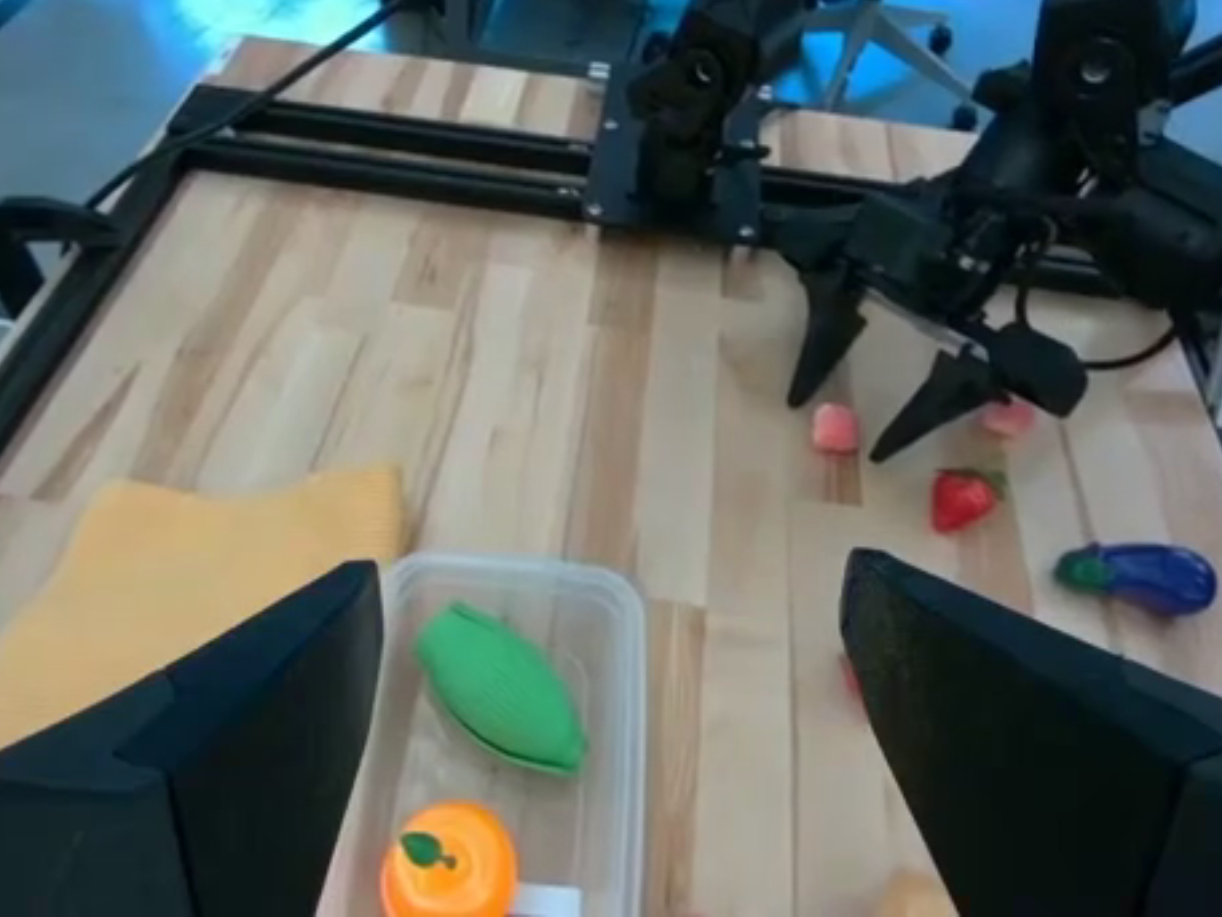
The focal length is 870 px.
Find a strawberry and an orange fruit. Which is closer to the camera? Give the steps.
Strawberry: pixel (968, 489), depth ≈ 47.7 cm
Orange fruit: pixel (451, 867), depth ≈ 33.1 cm
Depths: 33.1 < 47.7
Closer to the camera: orange fruit
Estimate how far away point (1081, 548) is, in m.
0.490
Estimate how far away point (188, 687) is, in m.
0.071
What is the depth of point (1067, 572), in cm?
46.9
